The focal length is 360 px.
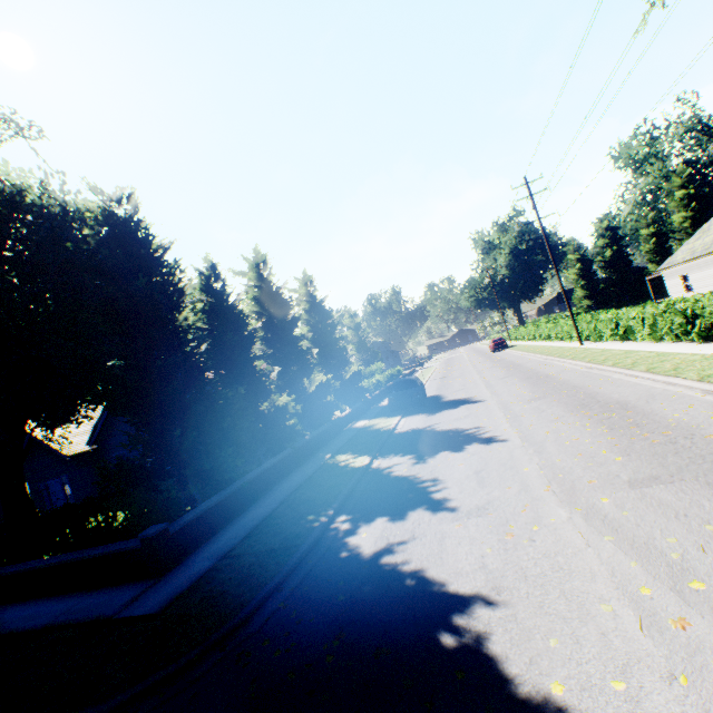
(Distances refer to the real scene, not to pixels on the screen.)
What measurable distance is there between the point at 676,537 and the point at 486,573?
2.17 m

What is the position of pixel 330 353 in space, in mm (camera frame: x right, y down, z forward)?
(-1845, -196, 25125)

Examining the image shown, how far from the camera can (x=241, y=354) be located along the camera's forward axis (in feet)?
47.1

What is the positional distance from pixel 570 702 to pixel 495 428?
855 centimetres

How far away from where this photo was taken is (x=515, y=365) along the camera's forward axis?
24.7 meters

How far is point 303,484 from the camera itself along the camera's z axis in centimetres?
1097

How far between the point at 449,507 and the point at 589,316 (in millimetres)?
21888

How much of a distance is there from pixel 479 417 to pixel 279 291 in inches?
470

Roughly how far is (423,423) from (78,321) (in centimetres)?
1359

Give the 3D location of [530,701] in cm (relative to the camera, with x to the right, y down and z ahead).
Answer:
(138, 273, 282)

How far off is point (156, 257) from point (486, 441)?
1151 centimetres

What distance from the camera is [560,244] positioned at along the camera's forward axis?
71.9 m

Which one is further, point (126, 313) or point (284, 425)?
point (284, 425)

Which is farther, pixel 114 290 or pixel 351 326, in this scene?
pixel 351 326

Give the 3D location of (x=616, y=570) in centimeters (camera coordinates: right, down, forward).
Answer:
(281, 232, 386)

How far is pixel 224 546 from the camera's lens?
7902 millimetres

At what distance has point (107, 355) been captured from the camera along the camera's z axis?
10891 millimetres

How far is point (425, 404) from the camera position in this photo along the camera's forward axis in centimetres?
1975

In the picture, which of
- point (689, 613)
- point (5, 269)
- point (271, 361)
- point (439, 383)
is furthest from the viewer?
point (439, 383)

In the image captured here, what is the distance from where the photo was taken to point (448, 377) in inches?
1248

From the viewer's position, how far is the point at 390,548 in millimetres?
5820

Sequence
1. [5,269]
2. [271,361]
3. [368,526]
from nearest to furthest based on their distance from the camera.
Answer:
[368,526]
[5,269]
[271,361]

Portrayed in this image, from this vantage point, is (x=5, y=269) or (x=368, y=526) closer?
(x=368, y=526)
